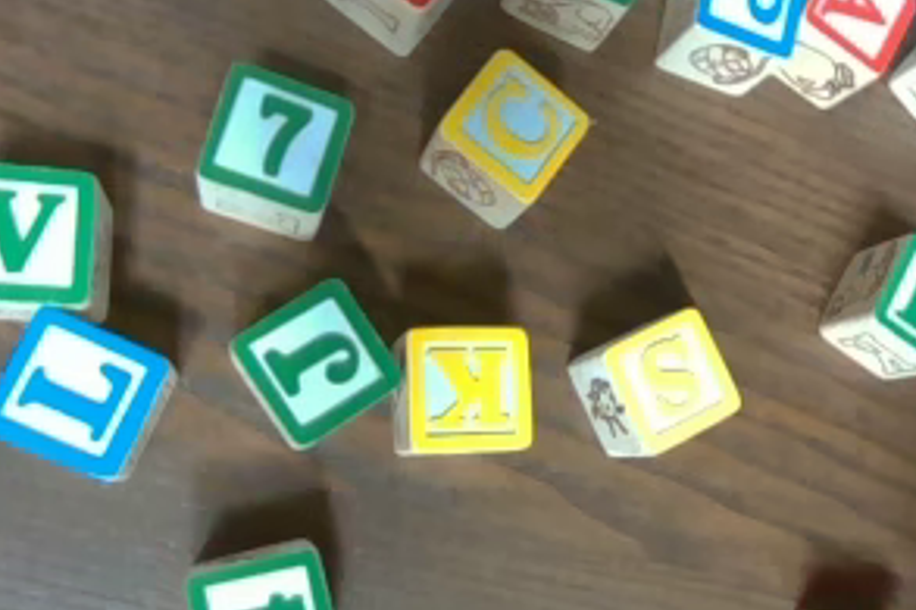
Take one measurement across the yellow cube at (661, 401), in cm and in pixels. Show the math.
Physical span ≈ 3.2 cm
Edge pixels: (629, 333), (681, 443)
Apparent span = sqrt((681 - 629)^2 + (443 - 333)^2) = 122 px
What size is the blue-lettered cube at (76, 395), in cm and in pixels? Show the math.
Physical span ≈ 3.2 cm
Edge pixels: (11, 366), (151, 429)
Apparent span = sqrt((151 - 11)^2 + (429 - 366)^2) = 154 px
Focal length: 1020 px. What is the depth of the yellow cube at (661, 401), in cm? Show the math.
Distance from the camera = focal length * physical span / apparent span = 1020 * 3.2 / 122 = 26.8 cm
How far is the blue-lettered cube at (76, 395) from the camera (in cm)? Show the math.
Distance from the camera = focal length * physical span / apparent span = 1020 * 3.2 / 154 = 21.2 cm
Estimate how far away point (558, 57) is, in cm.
29.2
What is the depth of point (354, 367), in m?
0.24
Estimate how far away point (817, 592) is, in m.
0.31
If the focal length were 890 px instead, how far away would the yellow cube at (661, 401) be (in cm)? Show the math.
Distance from the camera = focal length * physical span / apparent span = 890 * 3.2 / 122 = 23.3 cm
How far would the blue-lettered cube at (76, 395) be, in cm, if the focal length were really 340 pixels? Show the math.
Distance from the camera = focal length * physical span / apparent span = 340 * 3.2 / 154 = 7.1 cm
